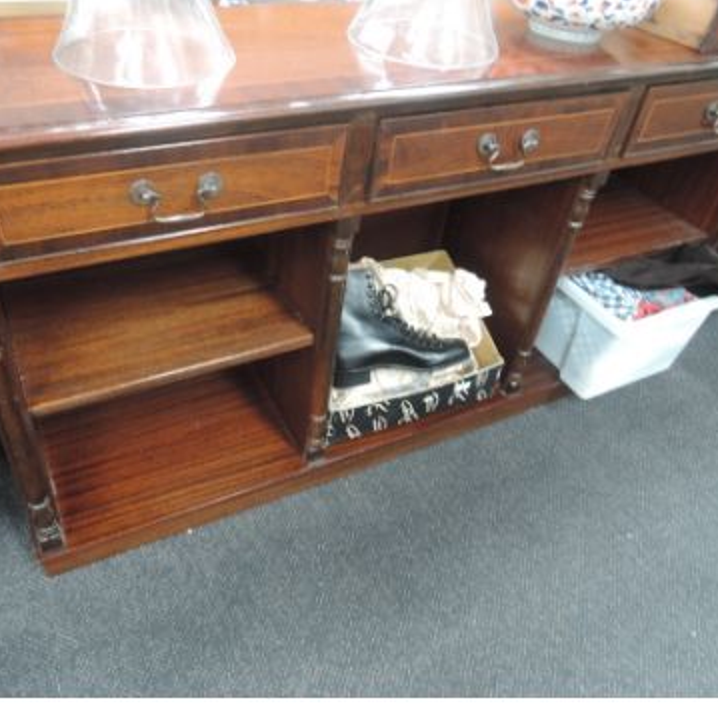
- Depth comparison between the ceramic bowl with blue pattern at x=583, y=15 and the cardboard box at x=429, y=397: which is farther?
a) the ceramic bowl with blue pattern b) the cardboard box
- b)
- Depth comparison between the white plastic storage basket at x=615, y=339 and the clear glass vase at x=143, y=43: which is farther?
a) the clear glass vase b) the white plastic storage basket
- b)
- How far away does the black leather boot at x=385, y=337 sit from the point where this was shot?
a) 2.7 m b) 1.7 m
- b)
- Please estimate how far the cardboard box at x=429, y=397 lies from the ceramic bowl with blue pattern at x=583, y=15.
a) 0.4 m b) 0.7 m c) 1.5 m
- b)
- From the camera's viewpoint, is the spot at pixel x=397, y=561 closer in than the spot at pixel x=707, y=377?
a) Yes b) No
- a)
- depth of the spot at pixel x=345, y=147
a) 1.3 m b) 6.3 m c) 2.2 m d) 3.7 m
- a)
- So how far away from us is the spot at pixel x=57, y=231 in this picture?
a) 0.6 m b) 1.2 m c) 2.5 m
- b)
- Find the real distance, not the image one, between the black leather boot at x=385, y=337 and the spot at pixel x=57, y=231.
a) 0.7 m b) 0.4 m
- a)
